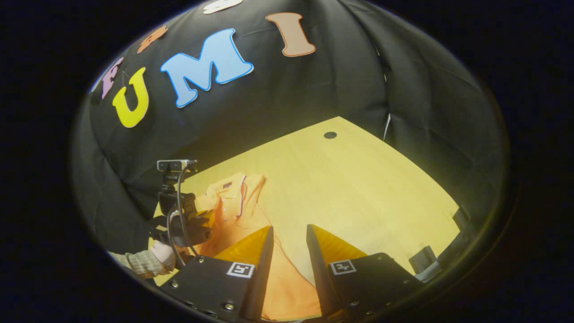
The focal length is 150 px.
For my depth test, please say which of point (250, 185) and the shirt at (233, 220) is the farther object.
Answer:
Point (250, 185)
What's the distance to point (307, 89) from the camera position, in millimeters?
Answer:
577 mm
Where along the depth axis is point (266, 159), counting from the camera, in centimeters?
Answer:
59.8 cm
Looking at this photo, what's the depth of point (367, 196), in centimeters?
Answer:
30.0 cm
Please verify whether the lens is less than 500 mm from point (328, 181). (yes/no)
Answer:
Yes
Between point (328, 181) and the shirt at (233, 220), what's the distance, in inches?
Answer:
11.9 in
